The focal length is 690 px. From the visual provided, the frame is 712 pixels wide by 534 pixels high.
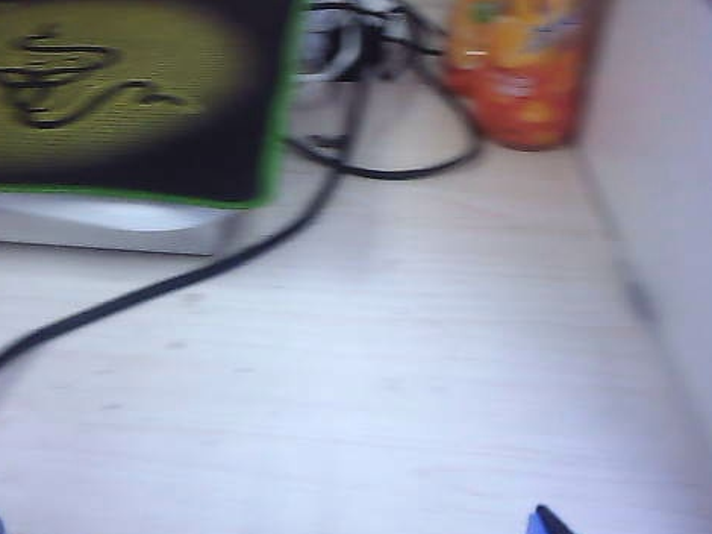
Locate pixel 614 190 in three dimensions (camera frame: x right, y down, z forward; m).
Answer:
(0.139, -0.041, 0.377)

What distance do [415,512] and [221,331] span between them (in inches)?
4.54

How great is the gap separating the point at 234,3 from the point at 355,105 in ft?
0.330

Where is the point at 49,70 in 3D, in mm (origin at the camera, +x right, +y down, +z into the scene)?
(-159, -102, 349)

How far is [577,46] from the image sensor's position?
15.77 inches

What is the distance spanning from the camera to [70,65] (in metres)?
0.354

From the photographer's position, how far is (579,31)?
0.395 meters

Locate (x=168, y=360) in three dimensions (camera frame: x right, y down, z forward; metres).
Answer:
(-0.079, 0.039, 0.291)

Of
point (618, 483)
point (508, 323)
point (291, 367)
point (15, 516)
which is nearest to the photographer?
point (15, 516)

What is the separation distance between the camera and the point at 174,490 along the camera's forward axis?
245 millimetres

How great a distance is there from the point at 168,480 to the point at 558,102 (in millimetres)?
309

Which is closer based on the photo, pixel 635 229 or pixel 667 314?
pixel 667 314

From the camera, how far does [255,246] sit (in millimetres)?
351

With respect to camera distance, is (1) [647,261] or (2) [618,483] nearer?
(2) [618,483]

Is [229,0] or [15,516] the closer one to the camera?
[15,516]

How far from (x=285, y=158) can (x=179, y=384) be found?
181 millimetres

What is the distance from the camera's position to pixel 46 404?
10.64 inches

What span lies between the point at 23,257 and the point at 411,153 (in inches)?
9.06

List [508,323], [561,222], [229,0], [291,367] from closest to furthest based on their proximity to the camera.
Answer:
1. [291,367]
2. [508,323]
3. [561,222]
4. [229,0]

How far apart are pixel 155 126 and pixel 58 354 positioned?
0.355 feet

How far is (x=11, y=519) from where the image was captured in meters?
0.233

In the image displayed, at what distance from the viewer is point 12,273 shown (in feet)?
1.071

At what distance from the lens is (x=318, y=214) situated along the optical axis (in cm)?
37.5
